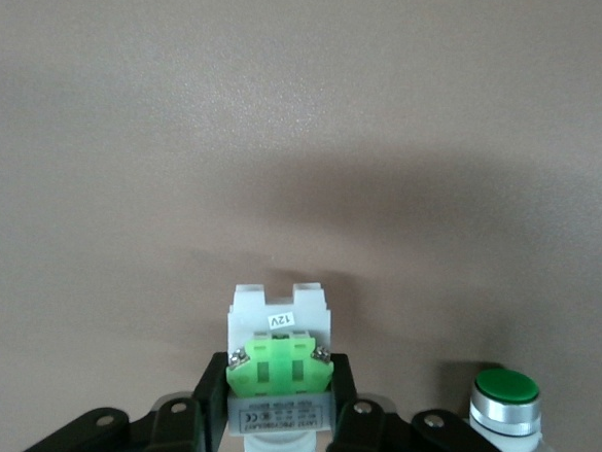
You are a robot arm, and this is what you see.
depth of the red button @ (280, 371): 0.14 m
pixel (5, 259) z distance from camera: 0.20 m
pixel (224, 224) depth estimate: 0.19 m
pixel (162, 192) z-depth: 0.19 m
pixel (552, 352) camera distance: 0.18 m
range to pixel (376, 13): 0.16 m
